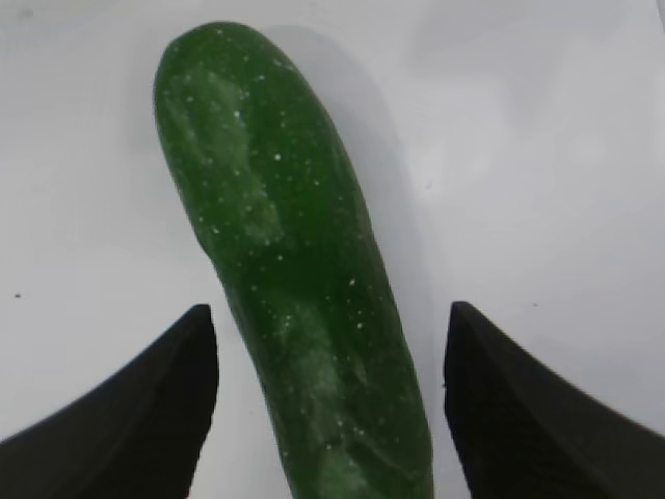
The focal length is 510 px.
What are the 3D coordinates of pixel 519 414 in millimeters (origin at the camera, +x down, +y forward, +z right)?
(29, 80, 29)

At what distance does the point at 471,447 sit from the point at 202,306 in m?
0.068

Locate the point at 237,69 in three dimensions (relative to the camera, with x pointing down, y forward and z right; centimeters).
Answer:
(-3.7, 11.8, -2.3)

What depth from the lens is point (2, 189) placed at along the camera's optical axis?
13.8cm

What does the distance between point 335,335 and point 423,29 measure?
10.7cm

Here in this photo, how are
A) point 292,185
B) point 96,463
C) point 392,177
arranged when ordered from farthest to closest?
point 392,177 → point 292,185 → point 96,463

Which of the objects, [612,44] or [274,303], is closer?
[274,303]

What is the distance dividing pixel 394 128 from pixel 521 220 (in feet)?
0.191

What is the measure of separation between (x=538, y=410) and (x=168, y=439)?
0.062m

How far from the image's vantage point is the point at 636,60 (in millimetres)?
196

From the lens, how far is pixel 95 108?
0.470ft

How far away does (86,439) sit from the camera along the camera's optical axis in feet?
0.229

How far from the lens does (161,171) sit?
0.149 m

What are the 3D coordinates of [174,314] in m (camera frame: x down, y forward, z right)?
(0.025, 0.152, -0.048)

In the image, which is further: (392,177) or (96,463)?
(392,177)

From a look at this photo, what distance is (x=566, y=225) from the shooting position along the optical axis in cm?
19.0

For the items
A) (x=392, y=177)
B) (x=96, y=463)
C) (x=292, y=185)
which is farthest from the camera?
(x=392, y=177)

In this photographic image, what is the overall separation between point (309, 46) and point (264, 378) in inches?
3.97

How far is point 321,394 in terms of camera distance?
130mm

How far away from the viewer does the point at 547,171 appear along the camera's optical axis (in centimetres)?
18.7

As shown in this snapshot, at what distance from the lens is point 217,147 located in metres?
0.120

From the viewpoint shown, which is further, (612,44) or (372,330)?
(612,44)

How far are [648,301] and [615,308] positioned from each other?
1.6 cm
